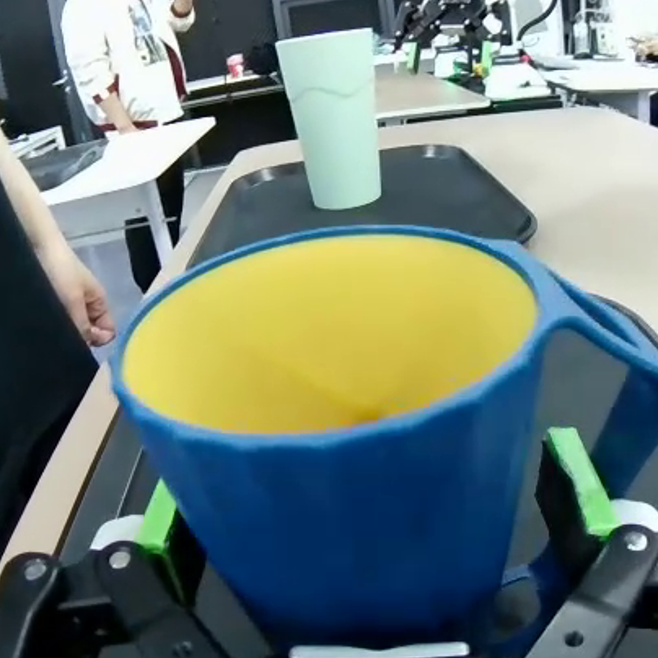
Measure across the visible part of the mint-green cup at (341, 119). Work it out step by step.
Actual span ≈ 7.2 cm
Endpoints: (296, 125), (375, 116)
Span in pixels = √((375 - 296)² + (125 - 116)²) = 80 px
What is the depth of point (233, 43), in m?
4.281
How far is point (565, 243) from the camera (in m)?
0.412
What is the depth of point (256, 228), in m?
0.512
